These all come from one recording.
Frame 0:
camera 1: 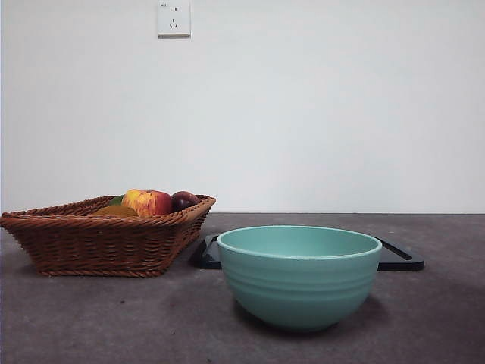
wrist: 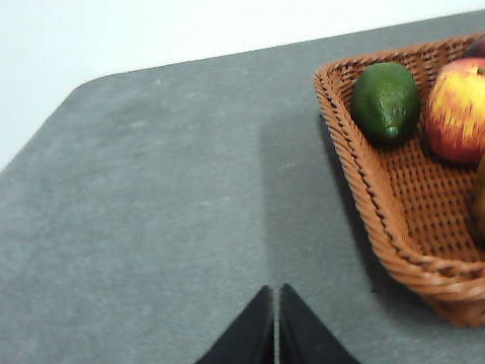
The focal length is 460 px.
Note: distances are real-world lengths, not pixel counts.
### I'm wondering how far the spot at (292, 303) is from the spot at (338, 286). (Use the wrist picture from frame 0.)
~6.9 inches

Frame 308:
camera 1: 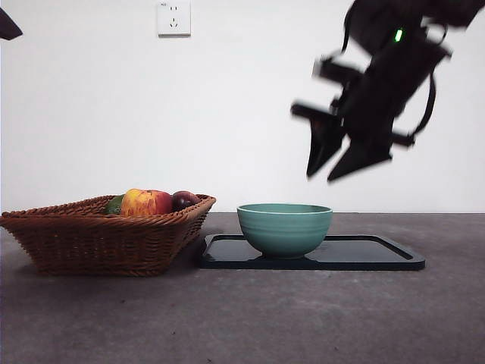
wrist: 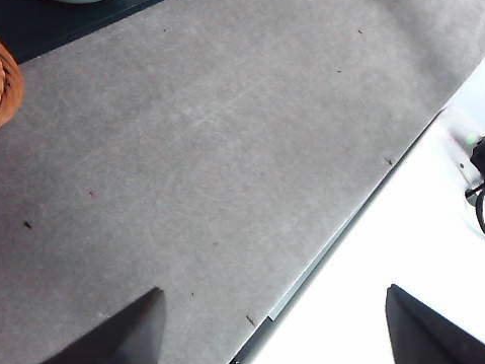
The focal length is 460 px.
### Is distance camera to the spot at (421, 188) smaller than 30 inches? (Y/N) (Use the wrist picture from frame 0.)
Y

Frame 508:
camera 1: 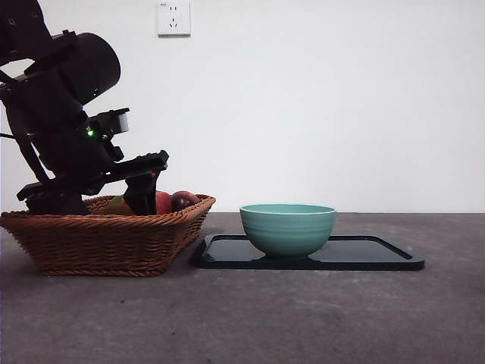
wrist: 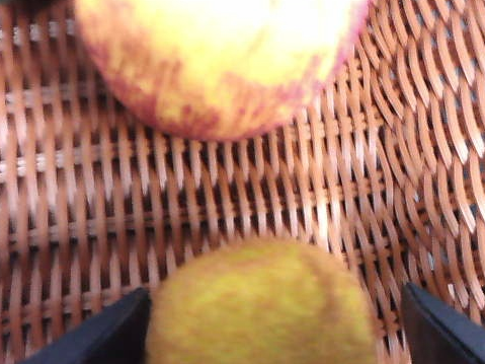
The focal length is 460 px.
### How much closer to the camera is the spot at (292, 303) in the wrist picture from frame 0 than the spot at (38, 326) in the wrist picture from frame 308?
6.6 inches

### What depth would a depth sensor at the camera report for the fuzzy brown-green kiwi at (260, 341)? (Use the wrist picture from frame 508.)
~3.5 inches

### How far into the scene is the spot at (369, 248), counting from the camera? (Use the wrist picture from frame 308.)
~15.5 inches

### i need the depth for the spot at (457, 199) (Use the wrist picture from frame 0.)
~11.9 inches

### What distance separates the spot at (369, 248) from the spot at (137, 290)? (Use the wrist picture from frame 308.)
~7.9 inches

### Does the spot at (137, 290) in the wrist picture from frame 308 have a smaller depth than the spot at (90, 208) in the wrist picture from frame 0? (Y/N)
Y

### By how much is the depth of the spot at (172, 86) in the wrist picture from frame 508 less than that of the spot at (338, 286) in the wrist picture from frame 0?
6.7 inches

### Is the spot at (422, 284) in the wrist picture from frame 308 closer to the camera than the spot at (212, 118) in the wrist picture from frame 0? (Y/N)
Y

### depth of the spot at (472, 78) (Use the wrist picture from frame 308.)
~22.2 inches

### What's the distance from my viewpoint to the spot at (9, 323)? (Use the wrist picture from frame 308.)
~10.7 inches

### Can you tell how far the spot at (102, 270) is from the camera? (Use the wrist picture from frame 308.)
~11.9 inches

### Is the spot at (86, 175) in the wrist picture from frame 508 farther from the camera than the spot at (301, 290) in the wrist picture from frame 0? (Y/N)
N

